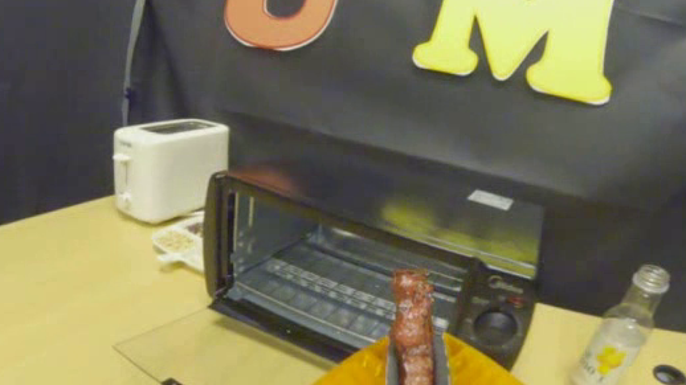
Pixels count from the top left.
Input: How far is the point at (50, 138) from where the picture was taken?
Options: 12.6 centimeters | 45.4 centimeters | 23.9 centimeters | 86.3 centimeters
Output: 86.3 centimeters
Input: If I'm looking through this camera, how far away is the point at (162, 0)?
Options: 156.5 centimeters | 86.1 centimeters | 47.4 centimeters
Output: 86.1 centimeters
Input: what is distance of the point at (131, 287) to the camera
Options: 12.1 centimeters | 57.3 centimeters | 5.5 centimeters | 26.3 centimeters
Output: 57.3 centimeters
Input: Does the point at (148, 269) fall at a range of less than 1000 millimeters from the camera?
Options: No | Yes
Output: Yes
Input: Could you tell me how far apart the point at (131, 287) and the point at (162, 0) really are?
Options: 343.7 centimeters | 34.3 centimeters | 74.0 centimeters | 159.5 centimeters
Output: 74.0 centimeters
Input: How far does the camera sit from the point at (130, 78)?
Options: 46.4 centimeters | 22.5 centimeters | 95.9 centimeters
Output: 95.9 centimeters
